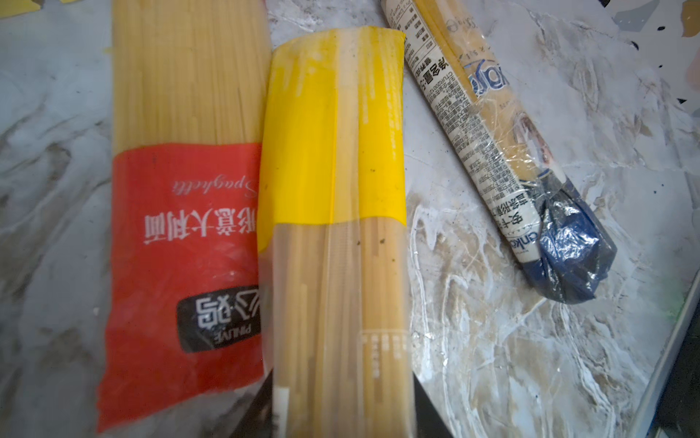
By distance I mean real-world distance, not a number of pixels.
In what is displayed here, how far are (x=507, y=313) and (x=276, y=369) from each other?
0.170 m

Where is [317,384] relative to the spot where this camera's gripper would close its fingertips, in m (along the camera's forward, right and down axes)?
(-0.027, -0.007, -0.011)

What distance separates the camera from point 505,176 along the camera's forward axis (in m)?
0.169

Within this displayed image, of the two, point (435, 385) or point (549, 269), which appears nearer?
point (435, 385)

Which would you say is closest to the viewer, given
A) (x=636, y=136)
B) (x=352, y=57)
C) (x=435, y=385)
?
(x=435, y=385)

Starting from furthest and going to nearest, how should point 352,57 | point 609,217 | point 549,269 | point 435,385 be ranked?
point 609,217 → point 549,269 → point 352,57 → point 435,385

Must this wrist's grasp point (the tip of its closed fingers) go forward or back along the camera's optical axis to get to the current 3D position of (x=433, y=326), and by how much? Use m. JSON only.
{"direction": "forward", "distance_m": 0.062}

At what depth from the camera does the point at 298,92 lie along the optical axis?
11.3cm

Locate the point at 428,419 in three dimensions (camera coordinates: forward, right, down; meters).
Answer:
(0.071, 0.024, 0.051)

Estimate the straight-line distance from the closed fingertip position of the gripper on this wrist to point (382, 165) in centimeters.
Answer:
7.6

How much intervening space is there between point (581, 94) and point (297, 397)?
37.2 cm

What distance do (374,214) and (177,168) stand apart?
3.59 inches

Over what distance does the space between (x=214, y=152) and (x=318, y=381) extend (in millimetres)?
106

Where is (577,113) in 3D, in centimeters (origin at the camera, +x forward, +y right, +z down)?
(25.1, 23.8, -11.2)

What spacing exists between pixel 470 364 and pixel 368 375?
12.5cm

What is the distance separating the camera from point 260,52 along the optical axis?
142 millimetres

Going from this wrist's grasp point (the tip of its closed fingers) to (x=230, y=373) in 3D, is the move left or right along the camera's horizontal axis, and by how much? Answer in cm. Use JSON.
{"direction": "left", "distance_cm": 4.7}

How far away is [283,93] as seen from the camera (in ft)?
0.384

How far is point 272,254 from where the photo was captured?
0.090 metres

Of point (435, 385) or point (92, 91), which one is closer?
point (435, 385)

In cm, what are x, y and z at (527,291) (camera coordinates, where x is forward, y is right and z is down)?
(18.2, 13.5, 4.3)

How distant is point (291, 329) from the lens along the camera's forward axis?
0.242 feet

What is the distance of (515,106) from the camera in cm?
17.4

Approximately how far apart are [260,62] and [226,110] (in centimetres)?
3.7

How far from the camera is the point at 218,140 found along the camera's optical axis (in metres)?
0.121

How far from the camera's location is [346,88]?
0.357ft

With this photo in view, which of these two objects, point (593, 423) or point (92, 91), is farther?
point (593, 423)
